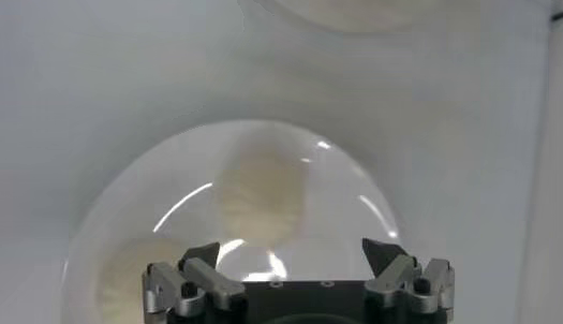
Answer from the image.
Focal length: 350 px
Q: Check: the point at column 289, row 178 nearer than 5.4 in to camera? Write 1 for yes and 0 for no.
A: 0
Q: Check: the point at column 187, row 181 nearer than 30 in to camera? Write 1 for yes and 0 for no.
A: 1
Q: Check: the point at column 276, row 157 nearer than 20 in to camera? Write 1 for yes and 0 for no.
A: 1
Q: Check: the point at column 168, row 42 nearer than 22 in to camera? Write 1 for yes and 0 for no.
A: 1
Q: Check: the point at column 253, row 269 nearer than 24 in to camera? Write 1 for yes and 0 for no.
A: 1
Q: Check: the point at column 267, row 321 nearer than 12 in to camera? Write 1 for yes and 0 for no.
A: 1
